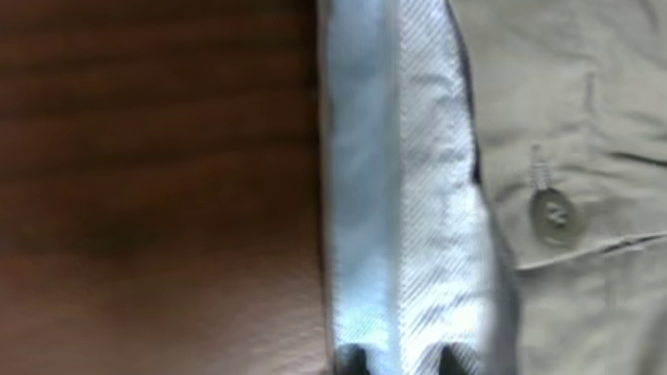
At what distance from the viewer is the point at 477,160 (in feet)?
0.467

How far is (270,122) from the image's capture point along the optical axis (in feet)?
0.463

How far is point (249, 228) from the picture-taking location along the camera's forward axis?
141mm

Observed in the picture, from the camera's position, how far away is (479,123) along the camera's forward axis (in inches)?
5.60

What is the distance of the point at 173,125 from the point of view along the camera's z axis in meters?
0.138

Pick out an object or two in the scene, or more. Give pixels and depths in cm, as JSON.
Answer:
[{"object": "button", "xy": [552, 217], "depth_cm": 14.5}]

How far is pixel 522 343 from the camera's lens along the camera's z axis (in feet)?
0.453

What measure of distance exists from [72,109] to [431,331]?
10.6cm

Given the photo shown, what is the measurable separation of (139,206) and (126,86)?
3.0cm

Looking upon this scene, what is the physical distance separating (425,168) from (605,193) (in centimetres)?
5.8

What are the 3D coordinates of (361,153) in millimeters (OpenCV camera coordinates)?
(8, -9, 140)

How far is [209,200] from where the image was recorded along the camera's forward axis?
0.140 metres

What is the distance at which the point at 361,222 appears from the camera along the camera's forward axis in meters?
0.140

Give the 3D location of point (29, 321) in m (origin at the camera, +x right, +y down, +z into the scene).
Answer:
(-0.072, 0.032, 0.135)

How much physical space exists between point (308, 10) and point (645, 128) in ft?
0.353
